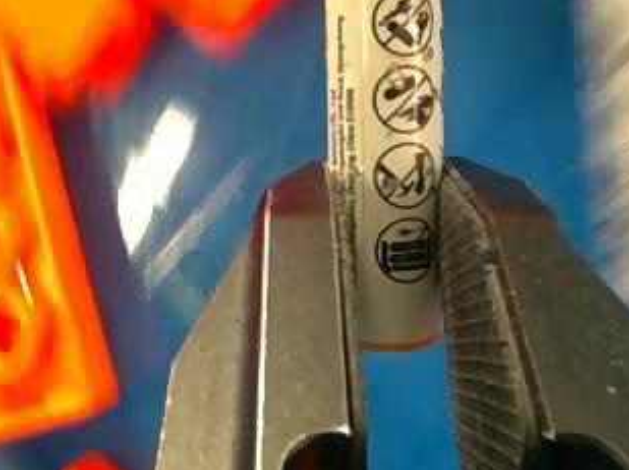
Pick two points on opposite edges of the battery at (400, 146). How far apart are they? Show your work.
Physical size ≈ 1.3 cm
Edge pixels: (328, 146), (440, 146)
Apparent size = 440 - 328 = 112 px
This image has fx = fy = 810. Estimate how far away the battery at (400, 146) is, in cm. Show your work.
Distance from the camera = focal length × physical size / apparent size = 810 × 1.3 / 112 = 9.4 cm
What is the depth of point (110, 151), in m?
0.148
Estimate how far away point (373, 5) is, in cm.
9.3
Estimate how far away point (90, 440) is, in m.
0.142
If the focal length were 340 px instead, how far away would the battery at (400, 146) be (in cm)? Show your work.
Distance from the camera = focal length × physical size / apparent size = 340 × 1.3 / 112 = 3.9 cm
